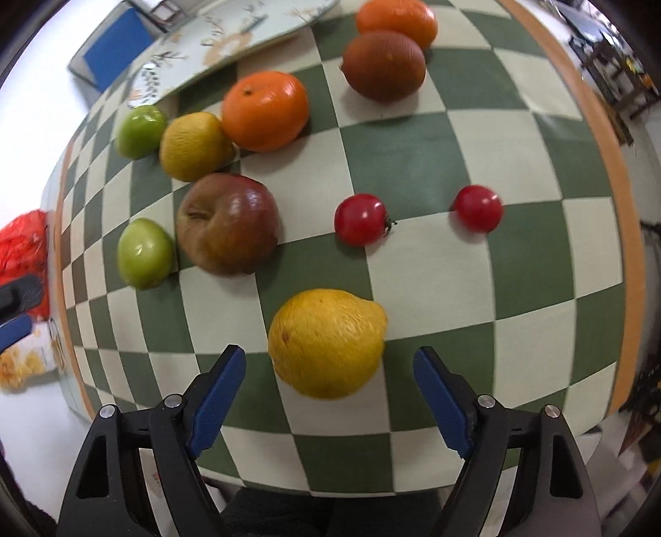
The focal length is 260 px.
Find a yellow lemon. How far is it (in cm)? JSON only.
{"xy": [326, 336], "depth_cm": 11.6}
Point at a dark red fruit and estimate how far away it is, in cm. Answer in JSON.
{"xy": [478, 205], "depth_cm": 12.1}
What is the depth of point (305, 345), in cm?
11.6
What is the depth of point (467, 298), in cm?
13.6
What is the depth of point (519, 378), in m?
0.128
